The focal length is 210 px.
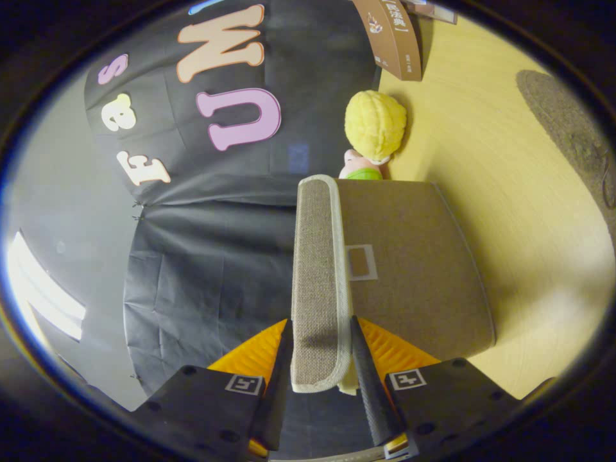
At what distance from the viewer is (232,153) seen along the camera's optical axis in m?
0.816

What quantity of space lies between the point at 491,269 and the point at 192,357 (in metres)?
1.154

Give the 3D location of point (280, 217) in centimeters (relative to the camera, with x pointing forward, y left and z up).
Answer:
(98.2, 13.2, 7.1)

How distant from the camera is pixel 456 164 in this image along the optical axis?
0.725 ft

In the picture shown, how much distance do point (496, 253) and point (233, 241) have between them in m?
0.970

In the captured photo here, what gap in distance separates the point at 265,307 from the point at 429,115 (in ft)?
2.907

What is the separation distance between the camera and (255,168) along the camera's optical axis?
35.29 inches

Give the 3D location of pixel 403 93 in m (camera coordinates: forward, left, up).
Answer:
(0.301, -0.182, 0.321)

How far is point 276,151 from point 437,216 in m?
0.741

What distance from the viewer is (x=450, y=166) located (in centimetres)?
23.6

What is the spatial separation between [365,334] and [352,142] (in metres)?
0.416

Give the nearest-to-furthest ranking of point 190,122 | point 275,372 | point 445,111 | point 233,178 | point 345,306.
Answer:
point 275,372
point 345,306
point 445,111
point 190,122
point 233,178

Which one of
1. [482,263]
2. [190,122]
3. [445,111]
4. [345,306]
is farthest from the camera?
[190,122]

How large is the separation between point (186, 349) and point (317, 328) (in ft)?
3.425

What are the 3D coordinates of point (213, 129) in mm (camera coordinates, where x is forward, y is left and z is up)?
(693, 383, 469)

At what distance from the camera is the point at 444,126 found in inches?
8.75

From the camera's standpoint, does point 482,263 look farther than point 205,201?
No

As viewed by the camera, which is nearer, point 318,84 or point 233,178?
point 318,84

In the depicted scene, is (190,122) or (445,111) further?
(190,122)

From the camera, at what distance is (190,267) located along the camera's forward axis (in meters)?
0.919

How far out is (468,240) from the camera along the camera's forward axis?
0.210 m

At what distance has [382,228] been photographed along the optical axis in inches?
8.25

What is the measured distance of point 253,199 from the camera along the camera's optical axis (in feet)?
3.320
